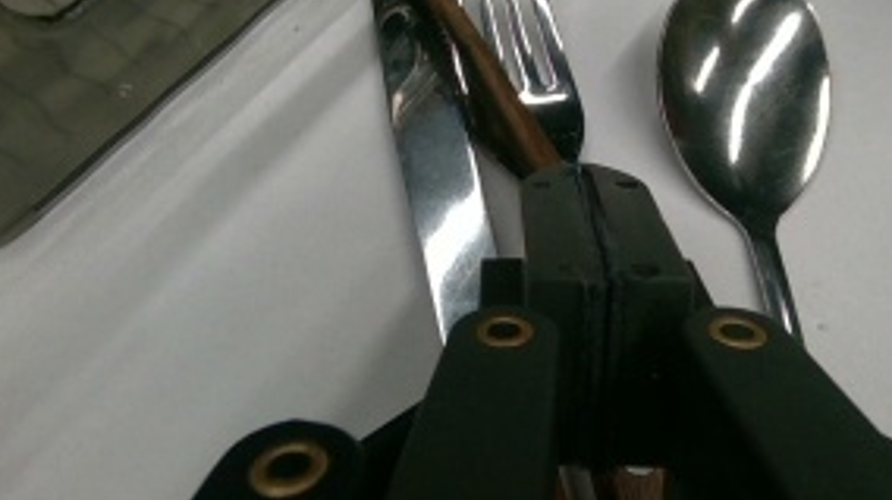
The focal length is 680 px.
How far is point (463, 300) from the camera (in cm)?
11.5
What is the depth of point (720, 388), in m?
0.062
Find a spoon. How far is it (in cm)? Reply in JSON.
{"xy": [742, 61], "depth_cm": 13.0}
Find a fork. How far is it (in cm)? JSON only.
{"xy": [529, 51], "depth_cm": 14.9}
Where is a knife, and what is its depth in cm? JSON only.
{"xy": [438, 158], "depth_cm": 13.4}
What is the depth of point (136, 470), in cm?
10.9
